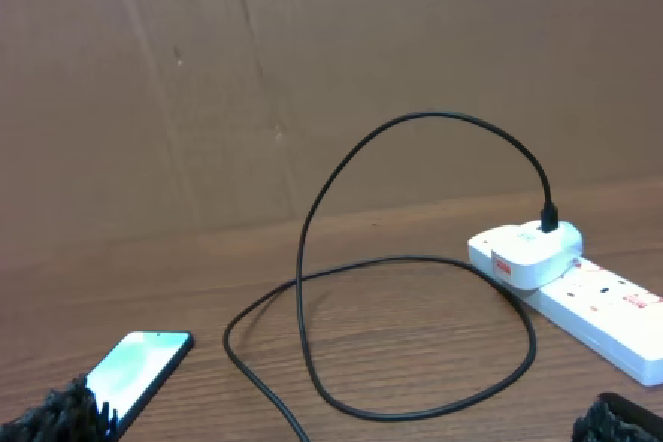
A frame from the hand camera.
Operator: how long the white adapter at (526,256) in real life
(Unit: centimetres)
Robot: 9.2
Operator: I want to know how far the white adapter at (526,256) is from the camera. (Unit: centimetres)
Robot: 37.5
